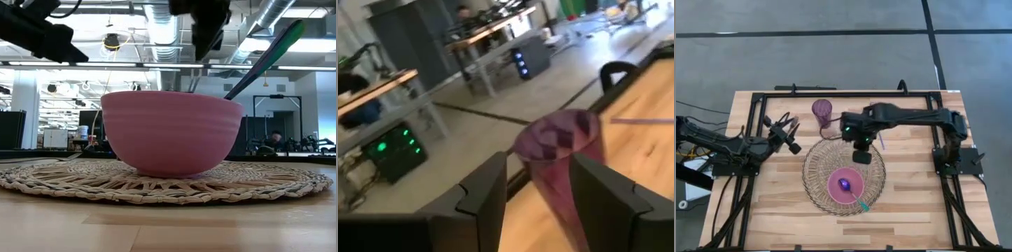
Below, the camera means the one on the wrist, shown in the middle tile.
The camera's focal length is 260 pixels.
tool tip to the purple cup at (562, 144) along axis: 18 cm
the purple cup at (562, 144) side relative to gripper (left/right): right
